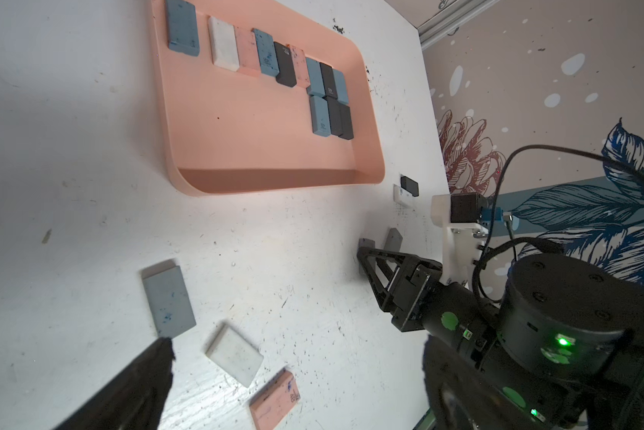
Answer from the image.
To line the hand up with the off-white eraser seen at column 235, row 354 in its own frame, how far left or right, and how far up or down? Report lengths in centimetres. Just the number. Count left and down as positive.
5.0, 10.9
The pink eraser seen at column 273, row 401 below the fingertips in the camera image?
yep
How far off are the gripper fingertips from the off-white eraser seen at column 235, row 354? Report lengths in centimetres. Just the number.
14.0
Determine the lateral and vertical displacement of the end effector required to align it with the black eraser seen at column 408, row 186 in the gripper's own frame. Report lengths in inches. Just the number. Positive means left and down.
-7.8, 3.6
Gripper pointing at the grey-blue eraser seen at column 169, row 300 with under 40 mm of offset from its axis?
nope
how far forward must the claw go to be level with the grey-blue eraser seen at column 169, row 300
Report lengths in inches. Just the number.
2.9
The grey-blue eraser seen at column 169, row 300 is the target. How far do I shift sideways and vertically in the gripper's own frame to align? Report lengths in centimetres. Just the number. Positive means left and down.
9.1, 5.4
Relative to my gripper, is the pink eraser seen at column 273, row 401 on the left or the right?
left
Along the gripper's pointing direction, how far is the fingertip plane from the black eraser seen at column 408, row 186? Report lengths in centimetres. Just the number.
35.2
